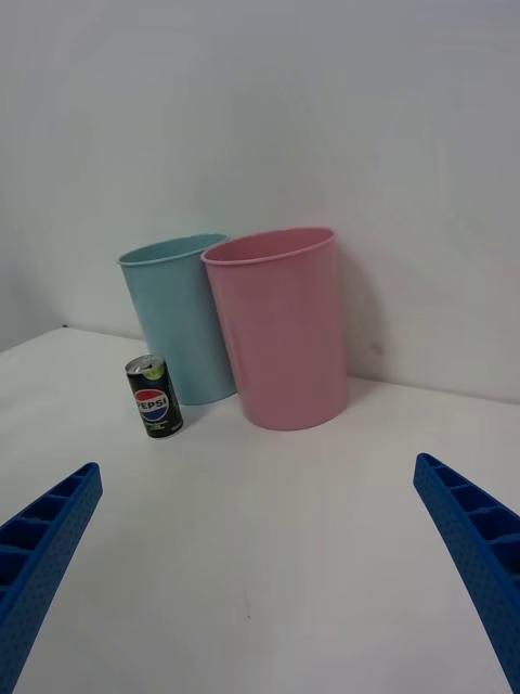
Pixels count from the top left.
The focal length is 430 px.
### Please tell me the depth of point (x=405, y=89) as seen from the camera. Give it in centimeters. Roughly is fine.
Looks like 44 cm.

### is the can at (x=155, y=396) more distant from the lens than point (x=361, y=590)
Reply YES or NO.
YES

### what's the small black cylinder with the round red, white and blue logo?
A Pepsi can

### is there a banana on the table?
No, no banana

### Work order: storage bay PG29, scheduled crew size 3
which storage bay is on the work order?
PG29

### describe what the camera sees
Two plastic bins and a small drink can stand on a white surface near a white wall, with blue gripper fingers at the left and right edges.

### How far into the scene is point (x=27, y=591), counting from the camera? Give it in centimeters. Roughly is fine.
About 9 cm.

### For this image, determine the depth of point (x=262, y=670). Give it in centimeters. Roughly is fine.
29 cm or so.

